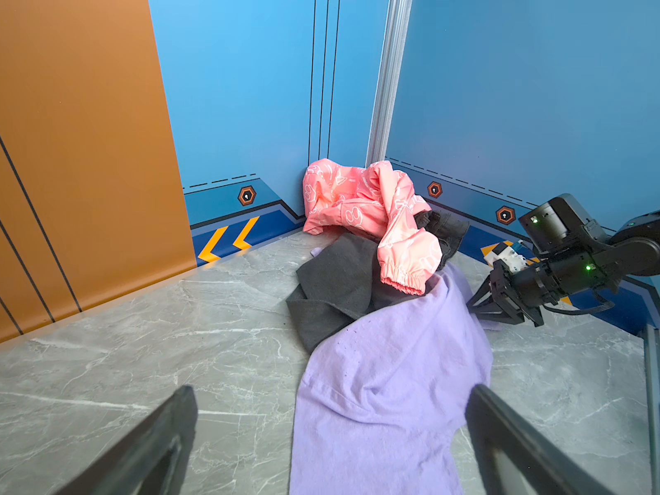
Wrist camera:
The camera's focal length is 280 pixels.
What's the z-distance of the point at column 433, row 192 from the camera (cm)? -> 81.9
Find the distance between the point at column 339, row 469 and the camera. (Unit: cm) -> 32.2
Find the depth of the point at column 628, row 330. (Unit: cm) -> 59.9
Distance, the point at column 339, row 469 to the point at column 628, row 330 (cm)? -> 70.5
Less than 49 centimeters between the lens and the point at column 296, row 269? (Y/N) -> N
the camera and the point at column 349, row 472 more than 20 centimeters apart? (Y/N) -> Y
